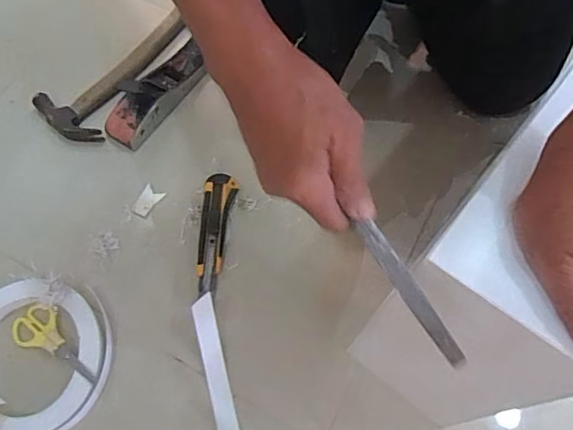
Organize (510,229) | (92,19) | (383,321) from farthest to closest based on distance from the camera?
(92,19)
(383,321)
(510,229)

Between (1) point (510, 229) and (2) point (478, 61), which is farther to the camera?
(2) point (478, 61)

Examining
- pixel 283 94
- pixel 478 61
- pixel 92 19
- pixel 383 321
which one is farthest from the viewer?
pixel 92 19

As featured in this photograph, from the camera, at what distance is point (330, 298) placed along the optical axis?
0.591 meters

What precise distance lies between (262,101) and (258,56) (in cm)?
2.7

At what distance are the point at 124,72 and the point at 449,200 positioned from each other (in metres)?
0.482

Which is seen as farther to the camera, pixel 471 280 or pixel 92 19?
pixel 92 19

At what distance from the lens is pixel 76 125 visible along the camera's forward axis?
66.3 cm

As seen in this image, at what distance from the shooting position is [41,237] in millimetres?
585

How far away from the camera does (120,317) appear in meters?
0.553

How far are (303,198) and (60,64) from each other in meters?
0.601

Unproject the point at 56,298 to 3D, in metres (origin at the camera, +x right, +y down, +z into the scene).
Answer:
(-0.253, 0.092, 0.521)

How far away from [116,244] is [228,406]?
0.231 metres

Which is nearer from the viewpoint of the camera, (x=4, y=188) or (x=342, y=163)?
(x=342, y=163)

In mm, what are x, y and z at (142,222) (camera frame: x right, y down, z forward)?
(-180, 9, 607)

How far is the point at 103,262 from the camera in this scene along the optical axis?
0.574 meters

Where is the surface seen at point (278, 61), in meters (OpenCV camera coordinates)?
(-0.007, -0.092, 0.312)

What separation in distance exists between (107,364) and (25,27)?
1.810 ft

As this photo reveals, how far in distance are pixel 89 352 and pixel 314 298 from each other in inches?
10.23

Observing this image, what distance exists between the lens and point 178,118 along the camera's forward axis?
67.7 cm

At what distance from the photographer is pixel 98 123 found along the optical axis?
67.1cm

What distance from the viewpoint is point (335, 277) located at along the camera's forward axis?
1.964 feet

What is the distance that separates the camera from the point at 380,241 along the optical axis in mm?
345
